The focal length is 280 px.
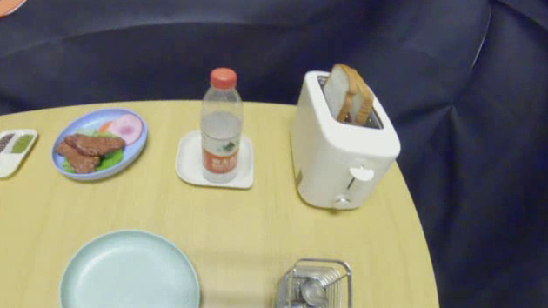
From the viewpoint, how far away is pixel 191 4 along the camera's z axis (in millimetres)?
537

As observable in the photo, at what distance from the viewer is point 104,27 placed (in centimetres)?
52.4

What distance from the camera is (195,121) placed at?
582mm

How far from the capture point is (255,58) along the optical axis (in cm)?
67.6

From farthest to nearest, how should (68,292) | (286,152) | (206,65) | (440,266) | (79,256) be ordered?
(440,266), (206,65), (286,152), (79,256), (68,292)

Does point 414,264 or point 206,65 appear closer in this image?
point 414,264

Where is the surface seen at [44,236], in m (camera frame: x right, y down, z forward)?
(-0.373, 0.141, 0.325)

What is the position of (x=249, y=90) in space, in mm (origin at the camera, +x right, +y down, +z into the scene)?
(-60, -198, 747)

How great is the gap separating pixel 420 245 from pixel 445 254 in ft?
1.598

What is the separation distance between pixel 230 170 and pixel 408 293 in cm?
38.4

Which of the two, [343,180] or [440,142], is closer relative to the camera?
[343,180]

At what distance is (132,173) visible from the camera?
455mm

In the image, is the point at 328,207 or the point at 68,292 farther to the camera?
the point at 328,207

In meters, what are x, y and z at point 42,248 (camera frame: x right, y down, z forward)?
(-0.368, 0.159, 0.310)

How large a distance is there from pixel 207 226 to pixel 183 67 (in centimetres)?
48.0

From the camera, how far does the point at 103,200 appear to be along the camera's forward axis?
15.89 inches

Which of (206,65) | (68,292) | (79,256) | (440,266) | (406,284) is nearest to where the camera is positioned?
(68,292)

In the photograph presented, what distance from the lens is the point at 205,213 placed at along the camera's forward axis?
1.384 feet

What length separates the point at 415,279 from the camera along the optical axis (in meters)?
0.394

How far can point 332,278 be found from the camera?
325mm

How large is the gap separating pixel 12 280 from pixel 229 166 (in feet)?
1.430

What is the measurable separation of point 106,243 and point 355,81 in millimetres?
465

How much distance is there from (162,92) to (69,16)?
0.366 meters
